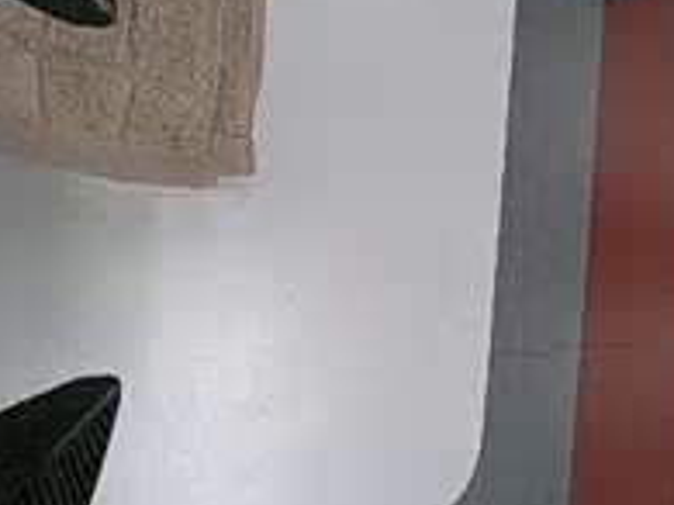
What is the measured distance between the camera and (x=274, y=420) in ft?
1.018

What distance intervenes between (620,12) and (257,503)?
7.020 feet

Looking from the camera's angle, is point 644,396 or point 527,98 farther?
point 644,396

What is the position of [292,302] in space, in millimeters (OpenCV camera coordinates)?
(-18, 20, 314)

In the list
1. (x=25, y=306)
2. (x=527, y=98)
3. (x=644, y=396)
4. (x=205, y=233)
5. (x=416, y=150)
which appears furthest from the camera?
(x=644, y=396)

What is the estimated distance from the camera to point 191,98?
0.257 metres

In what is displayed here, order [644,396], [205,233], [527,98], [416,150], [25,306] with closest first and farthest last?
[25,306] < [205,233] < [416,150] < [527,98] < [644,396]

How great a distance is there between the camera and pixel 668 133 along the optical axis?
234.0cm

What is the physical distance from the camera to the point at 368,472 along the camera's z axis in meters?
0.345

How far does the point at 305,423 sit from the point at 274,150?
0.114 metres

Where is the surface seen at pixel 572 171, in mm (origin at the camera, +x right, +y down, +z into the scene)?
(628, -216, 1945)

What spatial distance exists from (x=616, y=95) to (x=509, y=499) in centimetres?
116.1

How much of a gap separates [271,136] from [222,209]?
37mm

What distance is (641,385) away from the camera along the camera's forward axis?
2.269 m

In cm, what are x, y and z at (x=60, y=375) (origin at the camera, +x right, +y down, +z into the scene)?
(-8.8, 3.9, 25.4)

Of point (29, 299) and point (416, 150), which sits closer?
point (29, 299)

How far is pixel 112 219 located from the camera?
0.263 metres

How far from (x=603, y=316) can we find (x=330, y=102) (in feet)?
6.337

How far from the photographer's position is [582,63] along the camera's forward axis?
6.432ft

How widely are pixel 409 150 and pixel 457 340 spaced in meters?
0.102

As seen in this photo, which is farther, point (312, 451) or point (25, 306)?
point (312, 451)

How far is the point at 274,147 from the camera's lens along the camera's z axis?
305 millimetres

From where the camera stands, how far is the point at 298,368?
0.317 meters
